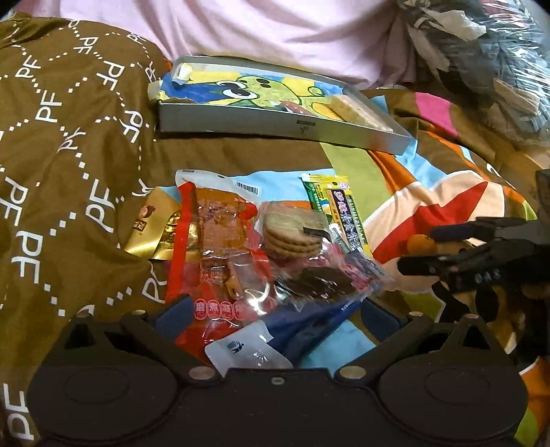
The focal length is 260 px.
Seen from the camera, which is farther off, the spot at pixel (484, 177) or the spot at pixel (106, 260)?
Answer: The spot at pixel (484, 177) is deeper.
Seen from the camera, which is farther off, the spot at pixel (224, 295) or the spot at pixel (217, 390)?
Answer: The spot at pixel (224, 295) is deeper.
Seen from the camera, which is farther off, the spot at pixel (325, 99) or the spot at pixel (156, 294)?
Answer: The spot at pixel (325, 99) is deeper.
